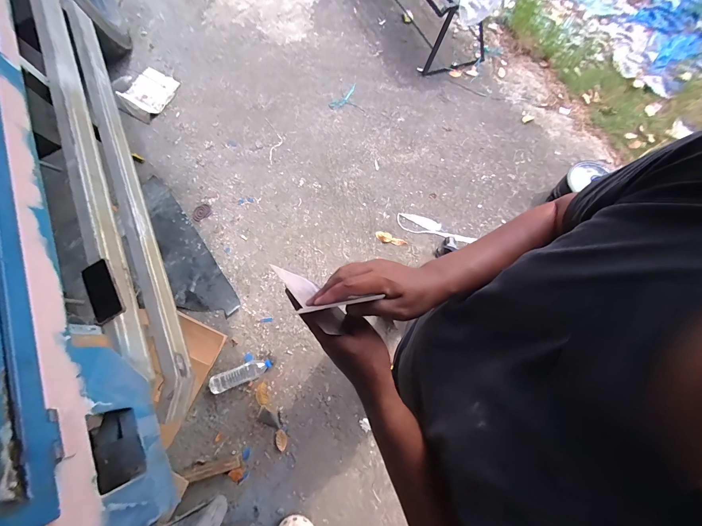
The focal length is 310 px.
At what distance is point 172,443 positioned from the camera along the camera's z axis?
4.528 feet

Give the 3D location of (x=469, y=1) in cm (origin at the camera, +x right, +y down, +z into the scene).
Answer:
(62.0, -137.2, 161.6)

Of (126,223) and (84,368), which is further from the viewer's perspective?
(126,223)

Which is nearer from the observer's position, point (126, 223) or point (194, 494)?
point (126, 223)

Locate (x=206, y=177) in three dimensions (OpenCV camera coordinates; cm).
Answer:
(-83.4, -49.3, 177.6)

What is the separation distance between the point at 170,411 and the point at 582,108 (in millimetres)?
2467

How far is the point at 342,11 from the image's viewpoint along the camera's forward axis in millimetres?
2186

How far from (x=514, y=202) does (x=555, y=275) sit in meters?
1.626

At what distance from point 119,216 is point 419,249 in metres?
1.279

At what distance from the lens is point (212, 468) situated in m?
1.345

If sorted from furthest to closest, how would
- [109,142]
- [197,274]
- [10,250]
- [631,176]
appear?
1. [197,274]
2. [109,142]
3. [10,250]
4. [631,176]

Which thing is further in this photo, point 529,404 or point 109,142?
point 109,142

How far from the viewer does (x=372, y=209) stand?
1685 millimetres

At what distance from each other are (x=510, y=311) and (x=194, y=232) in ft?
5.618

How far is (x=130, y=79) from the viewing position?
198.2cm

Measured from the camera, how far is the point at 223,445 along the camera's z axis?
4.537ft

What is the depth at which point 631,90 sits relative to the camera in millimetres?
1788

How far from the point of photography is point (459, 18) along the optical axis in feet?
5.944

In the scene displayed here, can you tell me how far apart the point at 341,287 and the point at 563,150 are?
1.986 metres

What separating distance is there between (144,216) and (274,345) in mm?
774

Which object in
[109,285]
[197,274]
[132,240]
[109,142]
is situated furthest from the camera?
[197,274]

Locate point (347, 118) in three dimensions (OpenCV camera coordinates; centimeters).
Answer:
(-2.3, -87.5, 186.3)

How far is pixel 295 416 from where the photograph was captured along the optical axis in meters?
1.395
